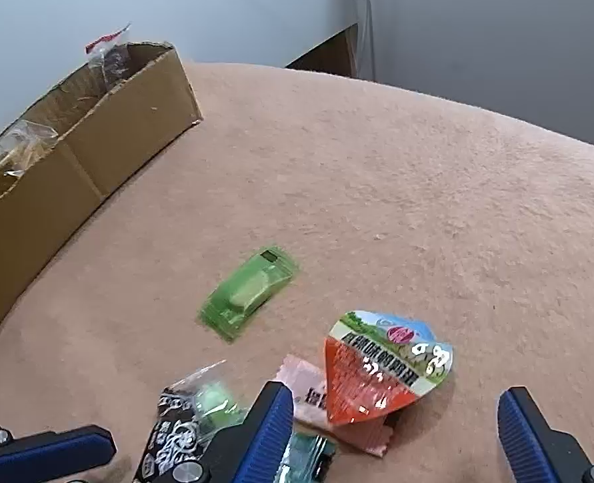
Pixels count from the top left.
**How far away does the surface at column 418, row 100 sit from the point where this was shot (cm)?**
24.8 centimetres

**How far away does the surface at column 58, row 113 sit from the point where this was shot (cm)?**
35.5 centimetres

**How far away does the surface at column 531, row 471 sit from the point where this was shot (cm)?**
6.9 centimetres

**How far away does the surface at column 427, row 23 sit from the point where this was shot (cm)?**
61.8 centimetres

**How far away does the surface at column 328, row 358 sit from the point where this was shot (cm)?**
13.5 centimetres

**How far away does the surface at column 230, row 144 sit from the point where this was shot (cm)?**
26.9 centimetres

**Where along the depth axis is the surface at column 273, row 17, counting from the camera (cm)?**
57.9 centimetres

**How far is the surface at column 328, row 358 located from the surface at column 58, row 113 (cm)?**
38.2 centimetres

